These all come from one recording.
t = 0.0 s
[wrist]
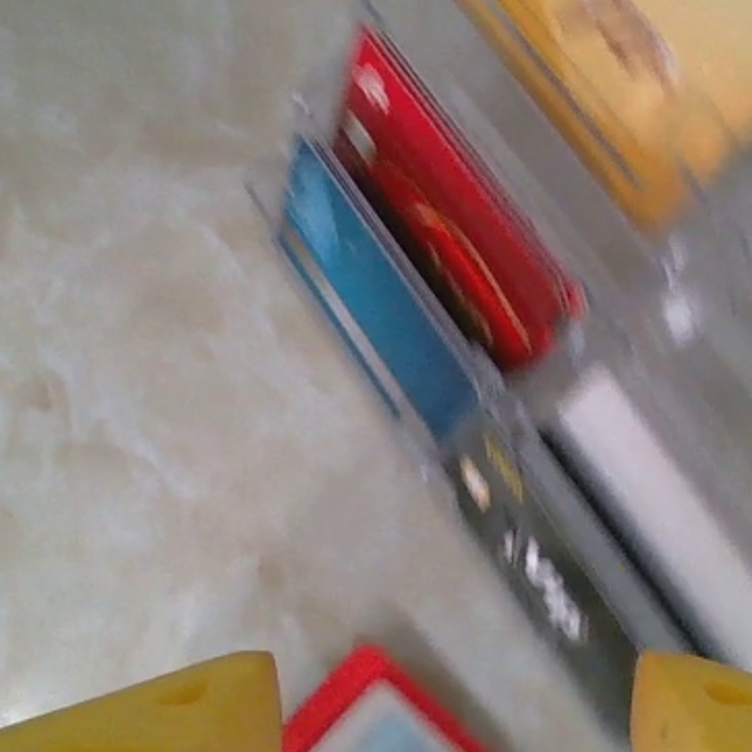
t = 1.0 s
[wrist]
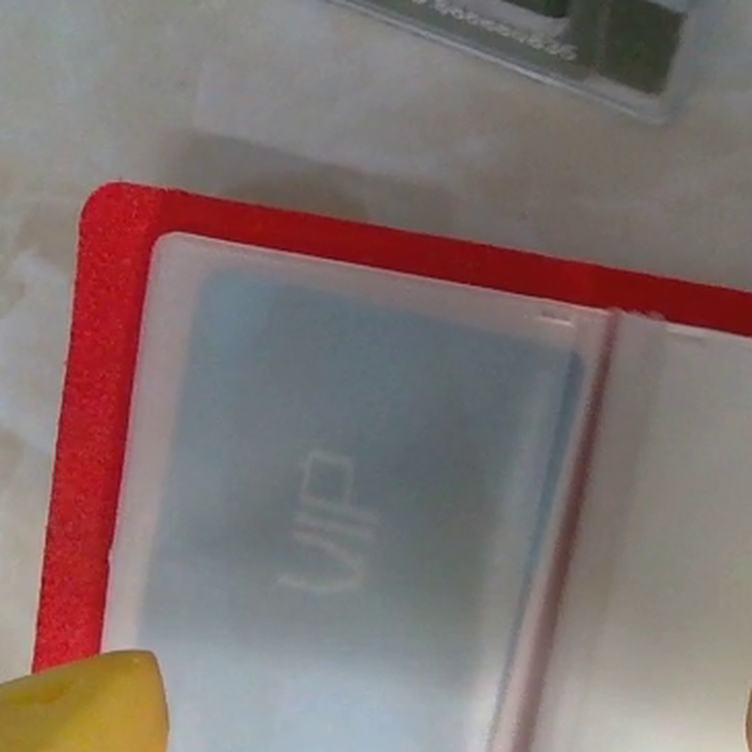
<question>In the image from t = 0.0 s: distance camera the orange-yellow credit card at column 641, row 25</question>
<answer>~17 cm.</answer>
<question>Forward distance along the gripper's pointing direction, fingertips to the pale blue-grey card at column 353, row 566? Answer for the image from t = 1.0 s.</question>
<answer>~2 cm.</answer>
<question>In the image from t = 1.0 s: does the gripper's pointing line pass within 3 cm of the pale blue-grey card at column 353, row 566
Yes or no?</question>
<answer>Yes.</answer>
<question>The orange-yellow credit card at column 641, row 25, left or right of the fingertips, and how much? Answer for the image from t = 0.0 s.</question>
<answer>4 cm to the right.</answer>
